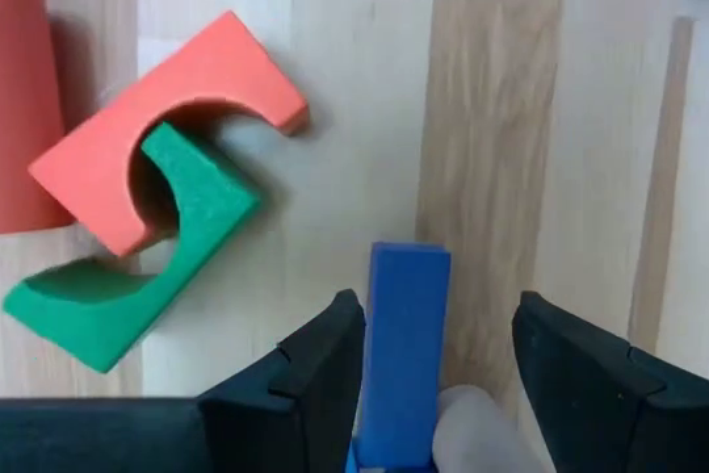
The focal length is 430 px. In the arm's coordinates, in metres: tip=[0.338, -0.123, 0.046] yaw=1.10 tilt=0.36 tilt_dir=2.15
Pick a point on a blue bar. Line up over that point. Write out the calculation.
Blue bar: pixel (405, 344)
Spot straight below the gripper: (415, 297)
Offset right in the image ≈ -0.003 m
Offset up in the image ≈ -0.015 m
Image right, in the arm's axes = (cos(yaw), sin(yaw)) = (cos(1.10), sin(1.10)) = (0.454, 0.891)
Image up, in the arm's axes = (-sin(yaw), cos(yaw)) = (-0.891, 0.454)
Move = offset right * image right + offset up * image up = -0.003 * (0.454, 0.891) + (-0.015) * (-0.891, 0.454) = (0.012, -0.009) m
Goal = tip + move = (0.338, -0.123) + (0.012, -0.009) = (0.350, -0.132) m
Distance to move = sqrt(0.012^2 + (-0.009)^2) = 0.015 m
Lined up before the move (within 0.02 m)? 0.015 < 0.02, so yes
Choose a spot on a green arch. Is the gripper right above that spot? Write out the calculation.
Green arch: pixel (208, 213)
Spot straight below the gripper: (415, 297)
Offset right in the image ≈ -0.057 m
Offset up in the image ≈ 0.026 m
Image right, in the arm's axes = (cos(yaw), sin(yaw)) = (cos(1.10), sin(1.10)) = (0.454, 0.891)
Image up, in the arm's axes = (-sin(yaw), cos(yaw)) = (-0.891, 0.454)
Move = offset right * image right + offset up * image up = -0.057 * (0.454, 0.891) + 0.026 * (-0.891, 0.454) = (-0.049, -0.039) m
Goal = tip + move = (0.338, -0.123) + (-0.049, -0.039) = (0.289, -0.162) m
Distance to move = sqrt((-0.049)^2 + (-0.039)^2) = 0.063 m
Lined up (within 0.02 m)? 0.063 >= 0.02, so no
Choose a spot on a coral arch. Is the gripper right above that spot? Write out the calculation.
Coral arch: pixel (171, 88)
Spot straight below the gripper: (415, 297)
Offset right in the image ≈ -0.064 m
Offset up in the image ≈ 0.055 m
Image right, in the arm's axes = (cos(yaw), sin(yaw)) = (cos(1.10), sin(1.10)) = (0.454, 0.891)
Image up, in the arm's axes = (-sin(yaw), cos(yaw)) = (-0.891, 0.454)
Move = offset right * image right + offset up * image up = -0.064 * (0.454, 0.891) + 0.055 * (-0.891, 0.454) = (-0.078, -0.032) m
Goal = tip + move = (0.338, -0.123) + (-0.078, -0.032) = (0.260, -0.155) m
Distance to move = sqrt((-0.078)^2 + (-0.032)^2) = 0.084 m
Lined up (within 0.02 m)? 0.084 >= 0.02, so no
